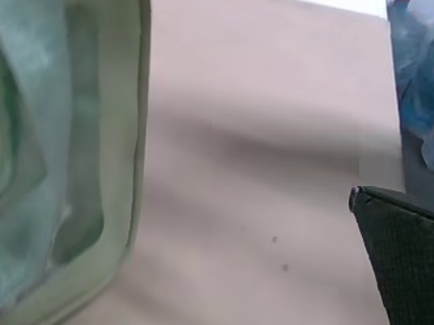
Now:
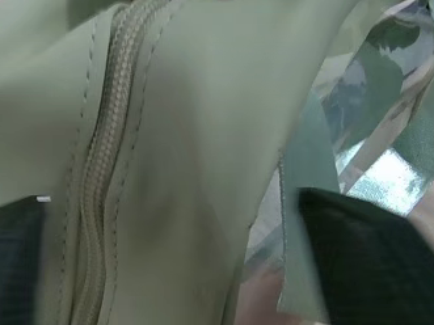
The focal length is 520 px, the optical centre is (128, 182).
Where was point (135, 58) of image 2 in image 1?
out of view
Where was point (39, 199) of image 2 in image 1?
out of view
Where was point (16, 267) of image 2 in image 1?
on the gripper
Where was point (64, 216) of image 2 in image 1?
out of view
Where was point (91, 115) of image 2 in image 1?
out of view
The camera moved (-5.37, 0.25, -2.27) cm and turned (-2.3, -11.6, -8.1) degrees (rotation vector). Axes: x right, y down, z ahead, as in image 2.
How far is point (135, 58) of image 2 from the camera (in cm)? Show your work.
Match in image 1: out of view, so can't triangulate
Depth ≈ 10.4 cm
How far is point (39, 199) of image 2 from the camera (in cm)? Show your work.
Match in image 1: out of view, so can't triangulate
Depth ≈ 11.2 cm
